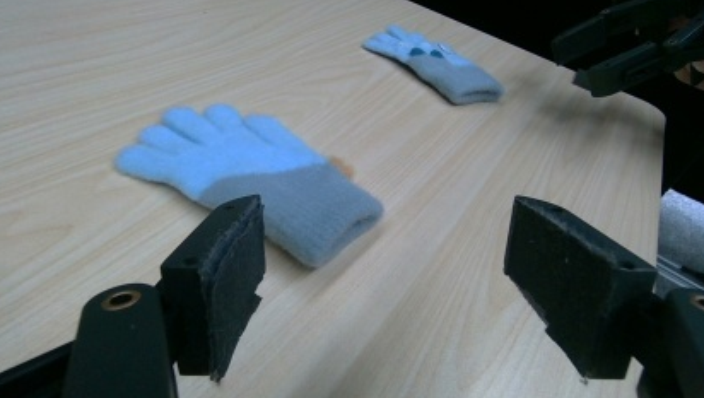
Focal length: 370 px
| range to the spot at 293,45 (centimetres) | 32.3 |
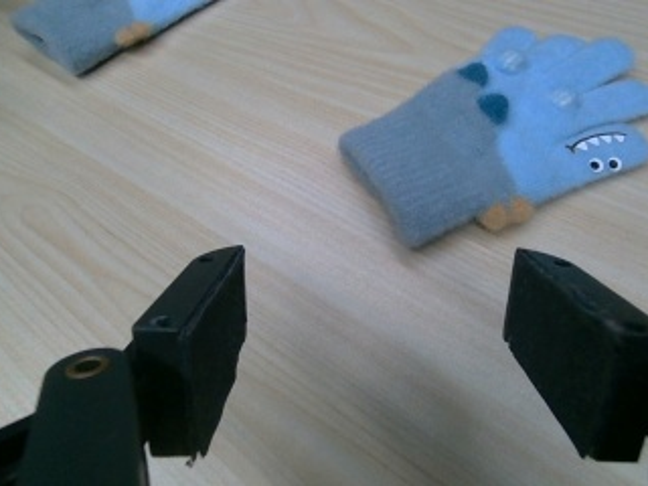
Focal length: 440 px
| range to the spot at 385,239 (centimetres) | 16.1 |
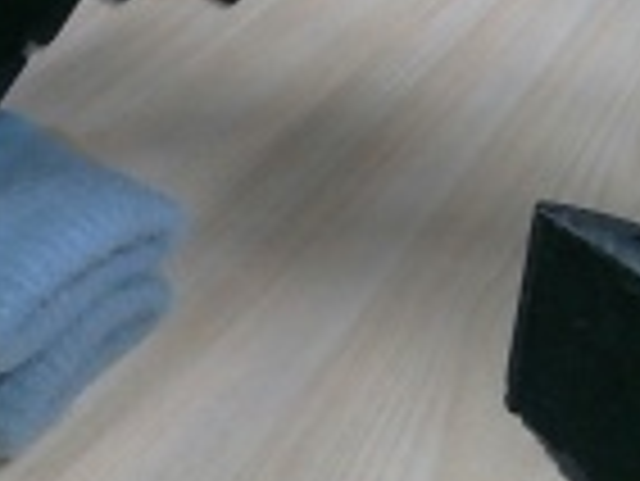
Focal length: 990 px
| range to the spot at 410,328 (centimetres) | 23.3 |
